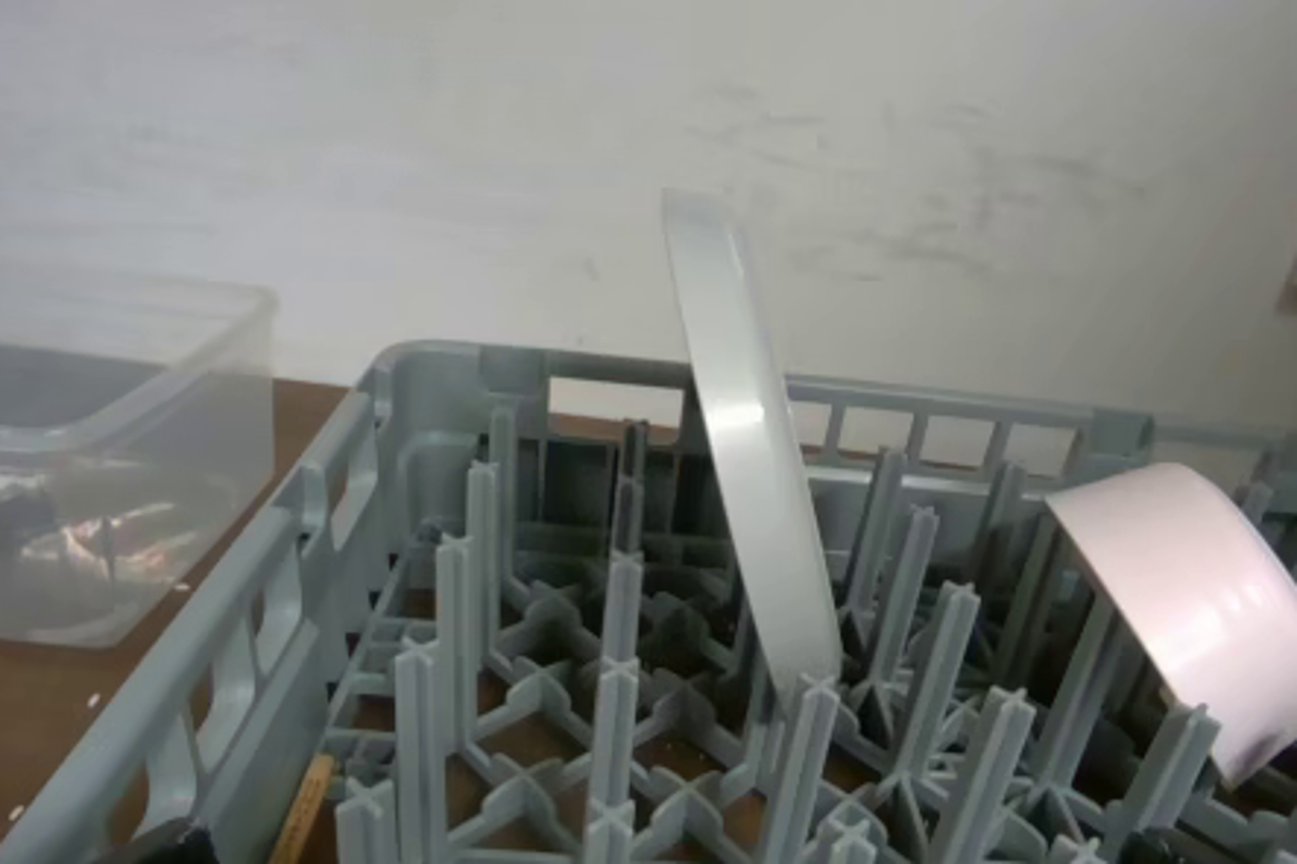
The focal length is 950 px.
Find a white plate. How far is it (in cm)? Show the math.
Position in the image: (783, 619)
Endpoints: (712, 447), (792, 429)
Apparent size = sqrt((792 - 712)^2 + (447 - 429)^2) = 82 px
Actual size: about 2.4 cm
Depth = focal length * actual size / apparent size = 950 * 2.4 / 82 = 27.8 cm
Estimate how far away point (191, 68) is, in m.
0.557
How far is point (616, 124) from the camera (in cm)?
57.6
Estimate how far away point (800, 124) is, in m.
0.580
